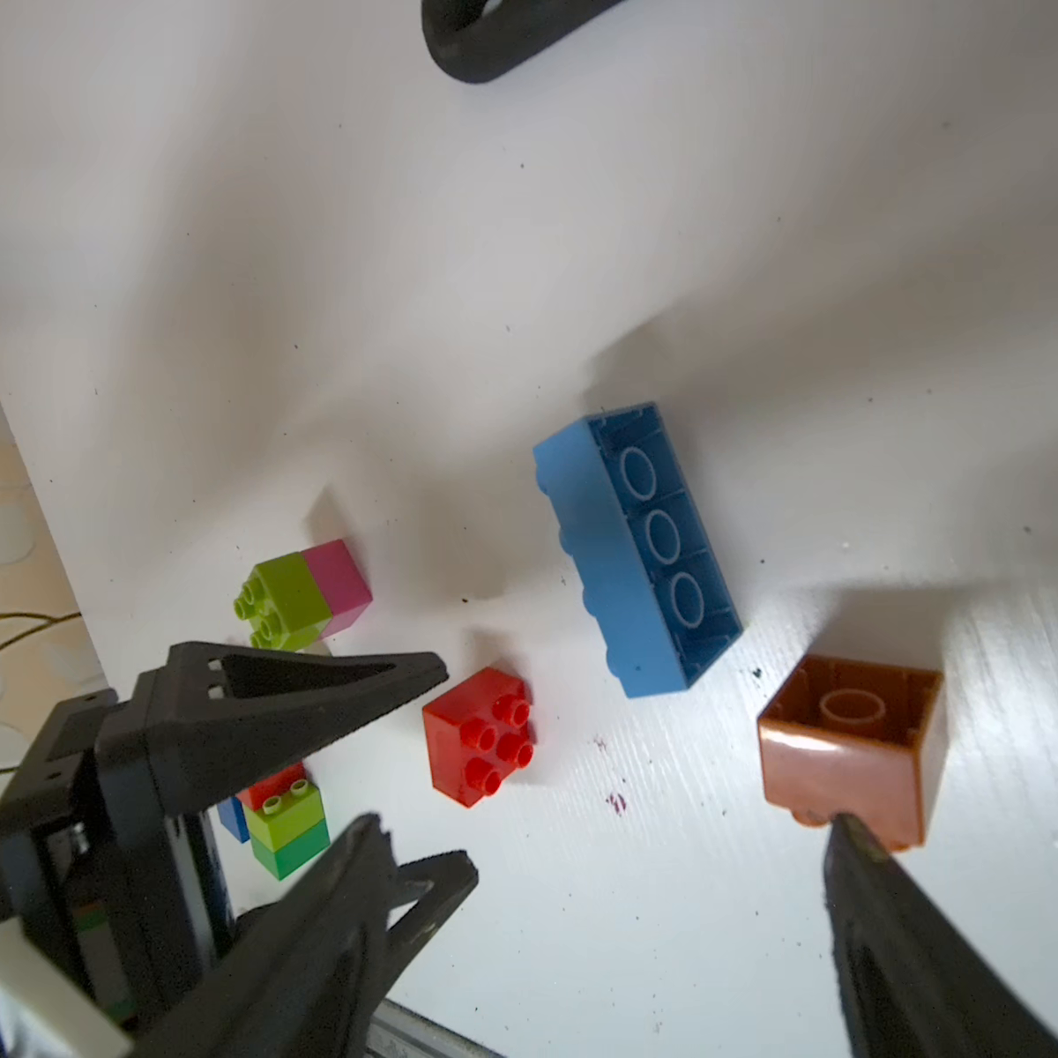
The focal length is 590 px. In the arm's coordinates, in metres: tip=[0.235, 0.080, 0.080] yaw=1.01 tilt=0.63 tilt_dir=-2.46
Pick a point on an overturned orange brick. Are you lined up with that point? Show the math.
Overturned orange brick: at (848, 741)
Spot straight below the gripper: (762, 664)
Gap right in the picture ≈ 0.027 m
Gap up in the picture ≈ 0.006 m, after correcting for the viewing angle (in raw pixels, the point is below the landing spot)
Picture right, in the arm's axes = (cos(yaw), sin(yaw)) = (cos(1.01), sin(1.01)) = (0.532, 0.847)
Picture up, in the arm's axes = (-sin(yaw), cos(yaw)) = (-0.847, 0.532)
Move = gap right · picture right + gap up · picture up = 0.027 · (0.532, 0.847) + 0.006 · (-0.847, 0.532) = (0.009, 0.026) m
New position = tip + move = (0.235, 0.080) + (0.009, 0.026) = (0.244, 0.106) m
Distance to move = √(0.009² + 0.026²) = 0.028 m
Lined up (within 0.02 m)? 0.028 ≥ 0.02, so no
